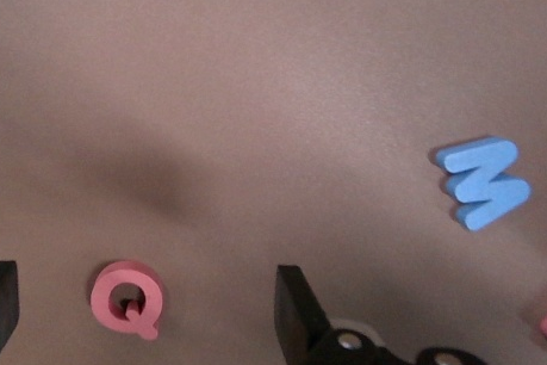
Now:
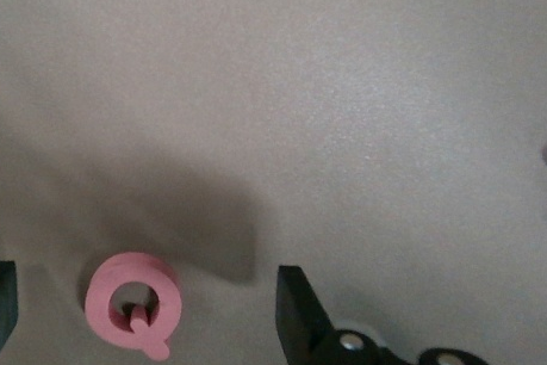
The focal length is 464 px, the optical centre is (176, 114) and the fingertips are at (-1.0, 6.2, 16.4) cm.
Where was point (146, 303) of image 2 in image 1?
[138, 298]
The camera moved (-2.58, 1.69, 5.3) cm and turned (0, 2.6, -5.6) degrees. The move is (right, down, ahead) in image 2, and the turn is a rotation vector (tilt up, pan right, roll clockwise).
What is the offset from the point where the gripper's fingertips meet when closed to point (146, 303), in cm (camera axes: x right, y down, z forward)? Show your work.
In image 1: (138, 298)
Lens distortion: small
Corrected for the turn = (138, 298) rotated by (0, -2.6, 5.6) degrees = (99, 293)
Parallax in x = 99 − 146 = -47 px
Pixels from centre = 99 − 176 = -77 px
Depth = (focal length × move right − pixels from centre × move ahead) ÷ parallax = (464 × (-2.58) − (-77) × 5.3) ÷ (-47) = (-1197.12 − (-408.1)) ÷ (-47) = -789.02 ÷ (-47) = 16.8 cm
Right of the camera = (x − centre x) × depth ÷ focal length = (146 − 176) × 16.8 ÷ 464 = -1.1 cm
Down from the camera = (y − centre y) × depth ÷ focal length = (303 − 114) × 16.8 ÷ 464 = 6.8 cm
From the fingertips = (right, down, depth) − fingertips = (-1.1, 6.8, 16.8) − (-1.0, 6.2, 16.4) = (-0.1, 0.6, 0.4) cm
Would closing now pinch that exact spot? yes
